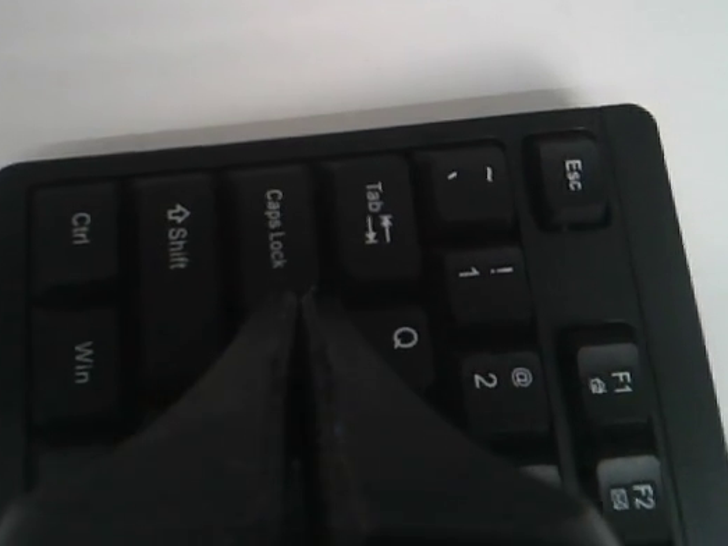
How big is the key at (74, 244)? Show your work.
Real size: about 1.9 cm
Opposite edges: (73, 187), (75, 286)
Size in pixels = sqrt((75 - 73)^2 + (286 - 187)^2) = 99 px
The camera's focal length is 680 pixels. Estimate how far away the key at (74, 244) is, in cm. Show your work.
Distance from the camera = focal length * real size / size in pixels = 680 * 1.9 / 99 = 13.1 cm
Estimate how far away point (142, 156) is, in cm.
14.0
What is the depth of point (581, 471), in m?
0.12
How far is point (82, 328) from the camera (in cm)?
12.8
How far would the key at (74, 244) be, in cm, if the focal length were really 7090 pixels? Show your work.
Distance from the camera = focal length * real size / size in pixels = 7090 * 1.9 / 99 = 136.1 cm
